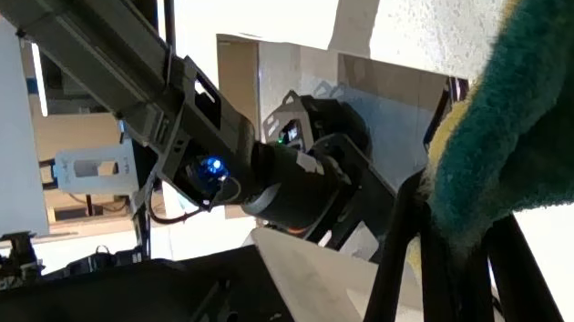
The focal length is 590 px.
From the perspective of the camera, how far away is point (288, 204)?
2.056 feet

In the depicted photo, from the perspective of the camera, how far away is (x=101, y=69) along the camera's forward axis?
1.630ft

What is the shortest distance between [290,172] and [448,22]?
9.48 inches

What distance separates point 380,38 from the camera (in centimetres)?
55.6

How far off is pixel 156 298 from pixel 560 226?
1340mm

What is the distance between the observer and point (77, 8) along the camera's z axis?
0.463 metres

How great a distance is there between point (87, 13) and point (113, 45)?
3.0cm

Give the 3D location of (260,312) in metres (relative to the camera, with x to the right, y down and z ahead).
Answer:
(-0.012, 0.070, 0.271)

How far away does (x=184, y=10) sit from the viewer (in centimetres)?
133.2

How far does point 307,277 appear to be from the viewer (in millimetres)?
301

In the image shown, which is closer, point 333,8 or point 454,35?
point 454,35

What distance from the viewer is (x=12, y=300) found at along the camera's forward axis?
0.272 m

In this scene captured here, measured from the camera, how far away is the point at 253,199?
24.13 inches

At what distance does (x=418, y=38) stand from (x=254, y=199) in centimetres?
23.5

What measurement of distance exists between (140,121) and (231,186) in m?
0.107

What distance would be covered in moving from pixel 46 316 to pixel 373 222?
38.9cm

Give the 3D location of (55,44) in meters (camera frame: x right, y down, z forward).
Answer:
(-0.166, -0.084, 0.475)

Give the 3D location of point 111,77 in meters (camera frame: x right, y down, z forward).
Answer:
(-0.135, -0.064, 0.503)

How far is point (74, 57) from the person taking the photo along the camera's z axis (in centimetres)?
48.6
